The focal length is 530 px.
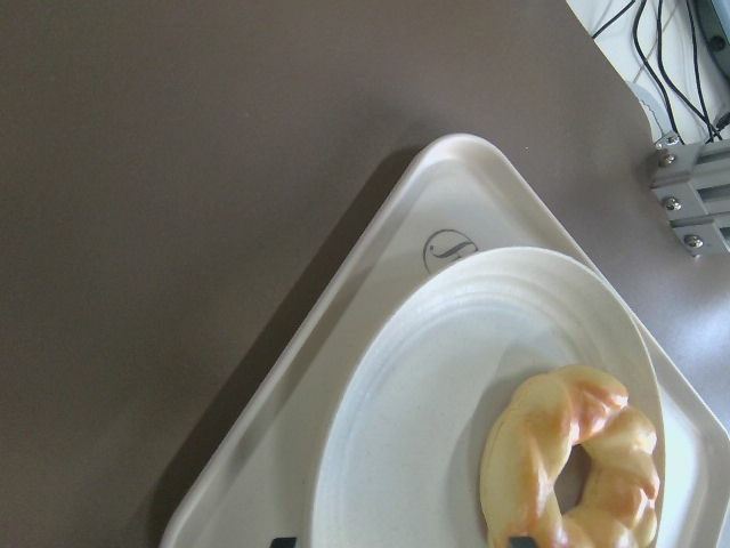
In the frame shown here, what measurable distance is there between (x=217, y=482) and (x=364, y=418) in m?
0.055

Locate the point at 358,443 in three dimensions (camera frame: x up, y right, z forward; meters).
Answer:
(-0.061, -0.002, 0.193)

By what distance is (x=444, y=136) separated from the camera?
24.0cm

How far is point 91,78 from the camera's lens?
16.2 cm

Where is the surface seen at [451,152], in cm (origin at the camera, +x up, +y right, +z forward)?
(5.7, 3.9, 24.5)

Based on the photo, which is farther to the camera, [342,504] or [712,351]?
[712,351]

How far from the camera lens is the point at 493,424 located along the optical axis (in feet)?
0.718

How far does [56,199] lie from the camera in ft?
0.504

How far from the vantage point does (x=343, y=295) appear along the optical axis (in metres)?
0.205

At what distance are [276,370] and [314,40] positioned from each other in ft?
0.423

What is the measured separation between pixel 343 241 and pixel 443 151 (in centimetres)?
7.0

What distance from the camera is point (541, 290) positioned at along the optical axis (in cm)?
23.8

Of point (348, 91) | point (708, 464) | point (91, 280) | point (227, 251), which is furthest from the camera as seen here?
point (708, 464)

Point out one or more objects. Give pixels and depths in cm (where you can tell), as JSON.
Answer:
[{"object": "cream-white tray", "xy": [342, 331], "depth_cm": 20.0}, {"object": "donut", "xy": [576, 468]}, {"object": "round off-white plate", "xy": [434, 422], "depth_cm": 20.8}]

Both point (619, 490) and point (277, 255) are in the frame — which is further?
point (619, 490)

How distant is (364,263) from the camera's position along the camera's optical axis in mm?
213

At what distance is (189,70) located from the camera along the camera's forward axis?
180 mm

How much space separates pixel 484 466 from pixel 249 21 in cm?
19.2
